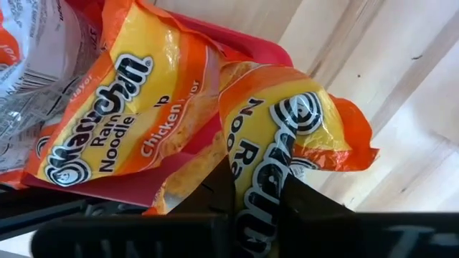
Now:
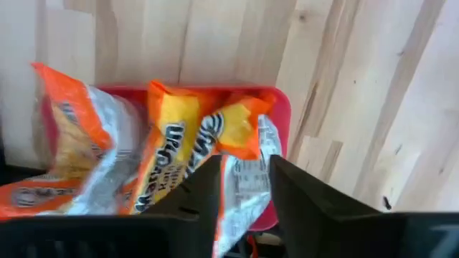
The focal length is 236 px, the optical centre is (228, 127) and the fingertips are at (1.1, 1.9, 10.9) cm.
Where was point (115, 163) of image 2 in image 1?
[17, 88]
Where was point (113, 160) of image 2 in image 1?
[15, 83]
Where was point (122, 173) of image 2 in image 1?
[41, 109]
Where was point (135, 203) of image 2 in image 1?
[49, 155]
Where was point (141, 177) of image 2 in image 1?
[66, 120]
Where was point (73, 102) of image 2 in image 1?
out of view
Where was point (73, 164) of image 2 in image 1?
out of view
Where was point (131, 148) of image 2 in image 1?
[58, 76]
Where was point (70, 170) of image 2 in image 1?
out of view
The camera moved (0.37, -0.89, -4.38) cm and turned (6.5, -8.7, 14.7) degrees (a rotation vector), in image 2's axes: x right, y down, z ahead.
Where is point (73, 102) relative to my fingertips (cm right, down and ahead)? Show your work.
In image 1: out of view, so can't triangulate
Estimated depth ~ 14.1 cm
Right of the camera = (x - centre x) * depth / focal length = (73 - 228) * 14.1 / 236 = -9.3 cm
Down from the camera = (y - centre y) * depth / focal length = (102 - 127) * 14.1 / 236 = -1.5 cm
Offset = (right, down, depth) - fingertips = (-9.3, -1.5, 14.1) - (1.1, 1.9, 10.9) = (-10.4, -3.4, 3.2) cm
If I closed now, would that point be between the fingertips? no
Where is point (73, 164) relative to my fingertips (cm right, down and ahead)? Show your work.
In image 1: out of view, so can't triangulate
Estimated depth ~ 16.7 cm
Right of the camera ~ -11.1 cm
Down from the camera ~ 2.7 cm
Offset = (right, down, depth) - fingertips = (-11.1, 2.7, 16.7) - (1.1, 1.9, 10.9) = (-12.2, 0.8, 5.8) cm
If I closed now, would that point be between the fingertips? no
